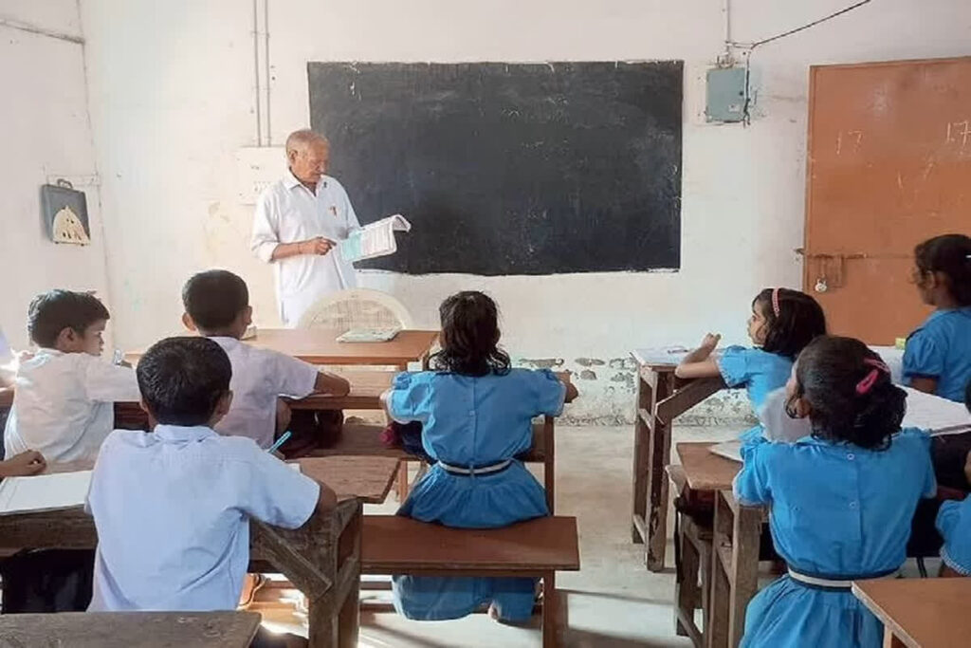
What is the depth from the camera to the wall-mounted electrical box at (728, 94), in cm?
496.1
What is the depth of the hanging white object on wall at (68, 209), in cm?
479.3
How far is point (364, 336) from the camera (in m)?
3.559
